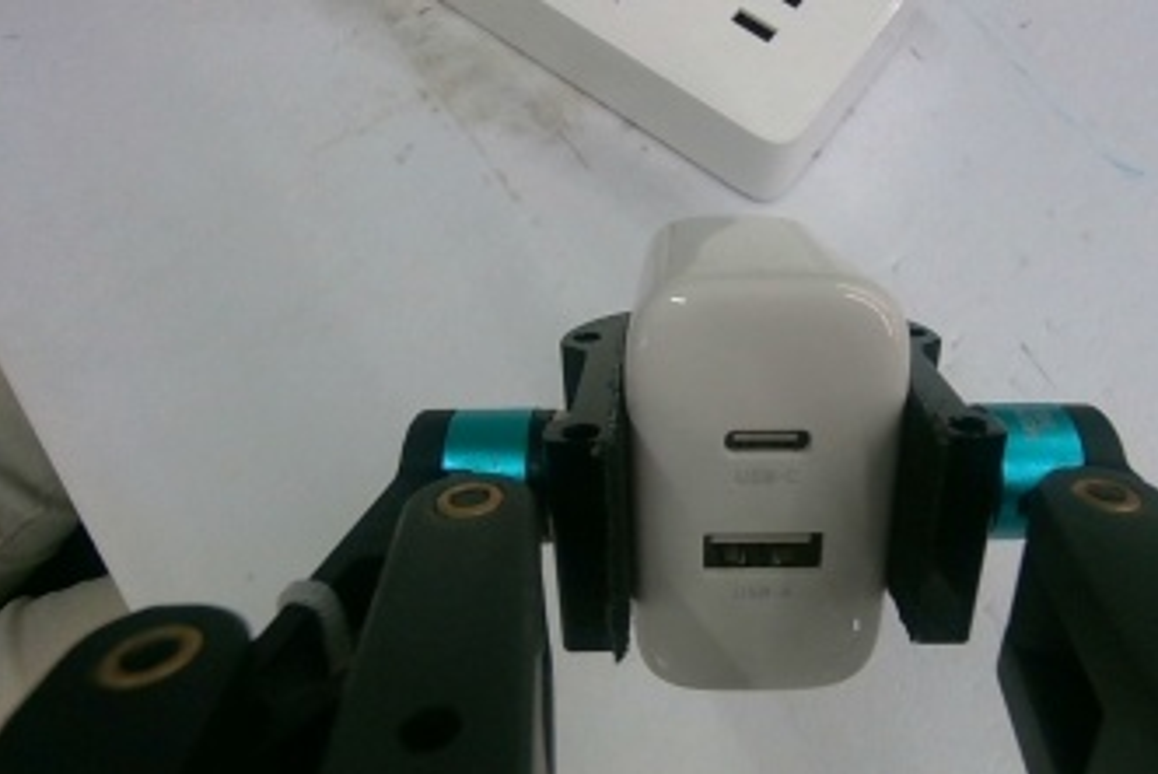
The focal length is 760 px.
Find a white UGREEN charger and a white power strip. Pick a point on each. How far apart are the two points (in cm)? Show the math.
White UGREEN charger: at (767, 341), depth ≈ 8.9 cm
White power strip: at (736, 75), depth ≈ 20.4 cm
Difference across the image ≈ 8.3 cm
Depth difference = 20.4 − 8.9 = 11.5 cm
Straight-line distance = √(difference across the image² + depth difference²) = √(8.3² + 11.5²) = 14.2 cm
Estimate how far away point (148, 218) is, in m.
0.219
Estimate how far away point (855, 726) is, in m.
0.194
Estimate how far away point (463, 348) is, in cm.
21.3
